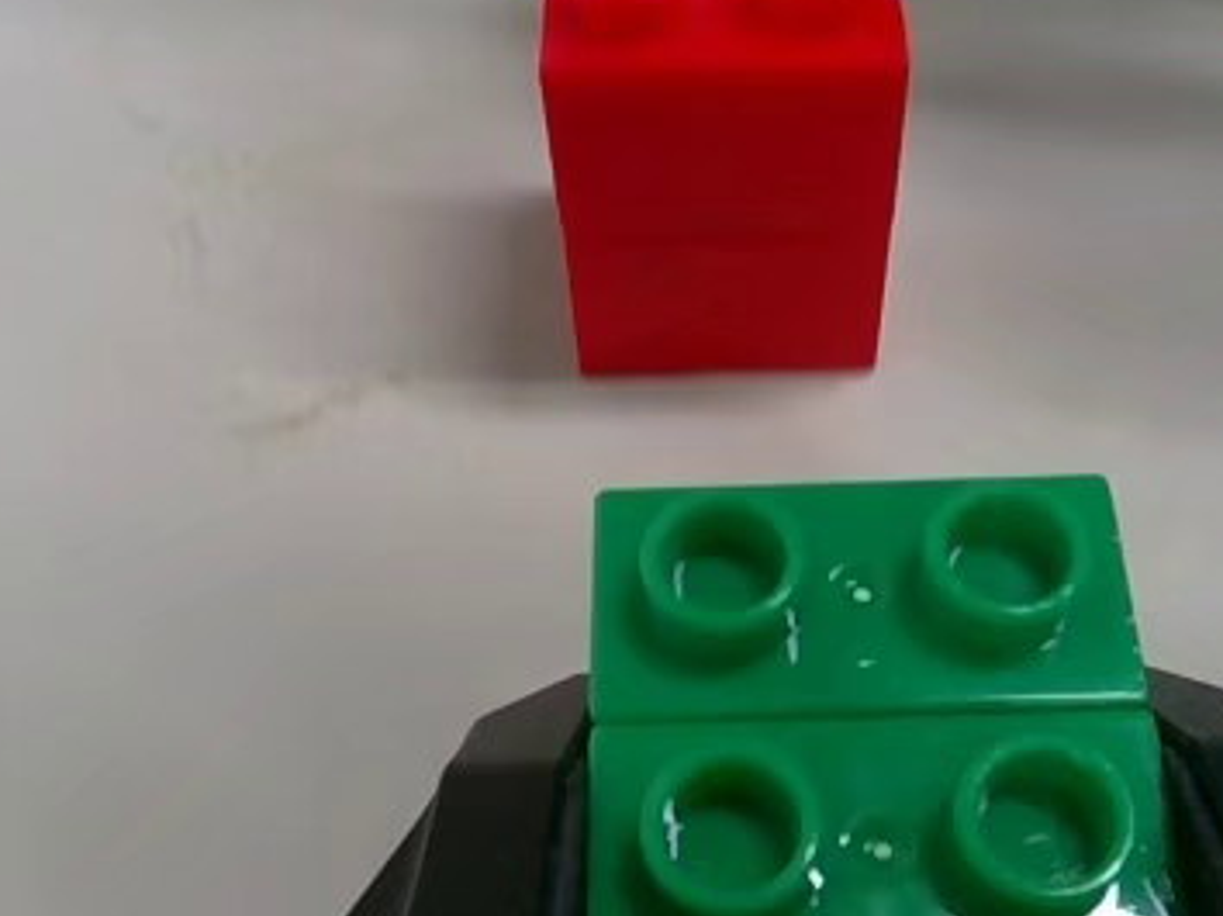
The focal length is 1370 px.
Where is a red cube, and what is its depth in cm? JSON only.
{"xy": [723, 15], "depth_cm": 11.6}
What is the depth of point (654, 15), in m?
0.114
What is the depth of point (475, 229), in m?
0.152
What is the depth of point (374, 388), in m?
0.141
